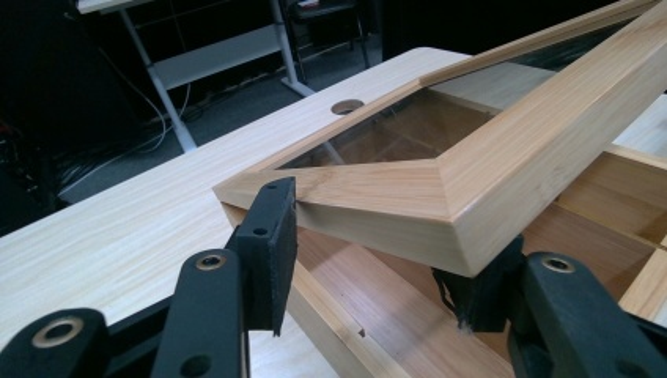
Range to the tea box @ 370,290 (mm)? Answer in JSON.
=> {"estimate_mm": 266}
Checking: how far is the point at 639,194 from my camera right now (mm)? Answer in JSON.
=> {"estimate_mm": 228}
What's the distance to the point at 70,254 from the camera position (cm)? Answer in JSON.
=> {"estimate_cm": 35.2}
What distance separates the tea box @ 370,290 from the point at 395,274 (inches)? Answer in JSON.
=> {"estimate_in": 1.0}
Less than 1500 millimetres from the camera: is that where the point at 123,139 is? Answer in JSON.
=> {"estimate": false}
